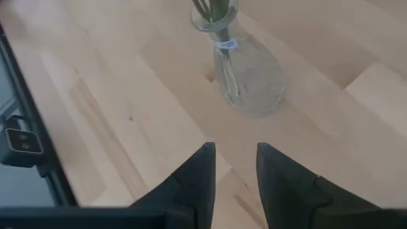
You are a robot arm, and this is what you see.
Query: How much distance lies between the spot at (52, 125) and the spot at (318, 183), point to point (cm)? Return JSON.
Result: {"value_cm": 42.7}
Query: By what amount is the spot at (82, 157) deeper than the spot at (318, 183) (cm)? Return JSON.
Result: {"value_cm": 29.3}
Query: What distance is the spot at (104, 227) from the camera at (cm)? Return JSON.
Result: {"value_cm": 3.3}
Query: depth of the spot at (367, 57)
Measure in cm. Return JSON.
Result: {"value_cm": 25.8}
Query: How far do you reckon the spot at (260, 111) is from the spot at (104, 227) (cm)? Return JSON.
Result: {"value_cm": 26.3}
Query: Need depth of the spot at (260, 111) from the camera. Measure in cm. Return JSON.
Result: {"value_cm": 28.4}
